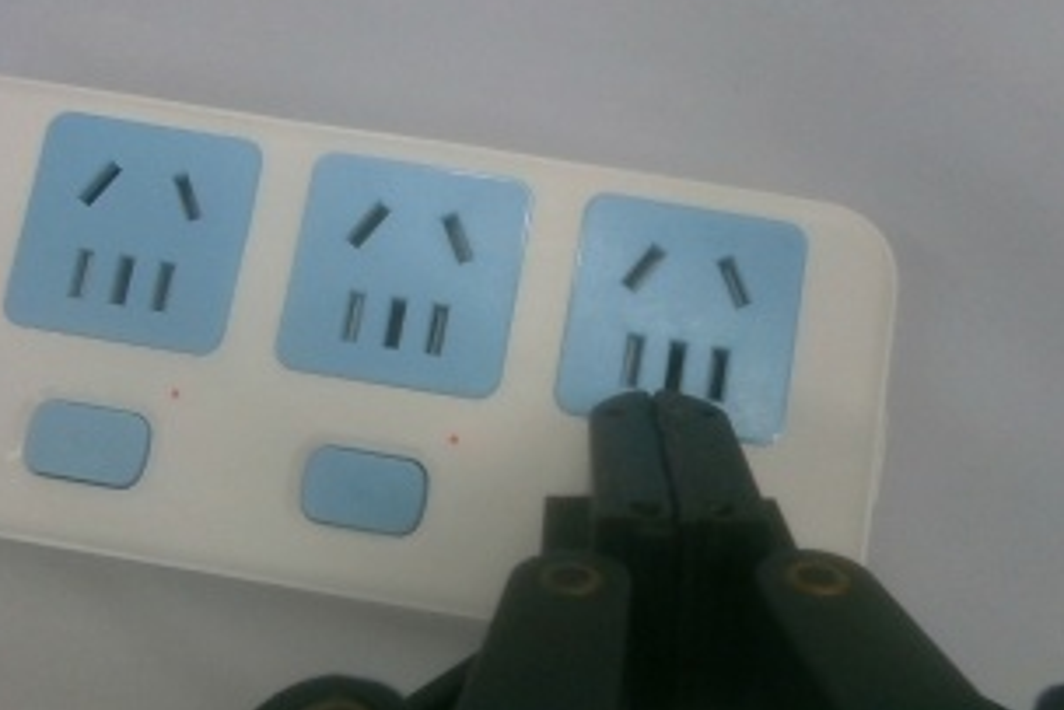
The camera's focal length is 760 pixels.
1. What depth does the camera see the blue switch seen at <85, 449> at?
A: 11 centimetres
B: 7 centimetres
A: 11 centimetres
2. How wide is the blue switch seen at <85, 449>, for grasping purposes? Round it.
1 centimetre
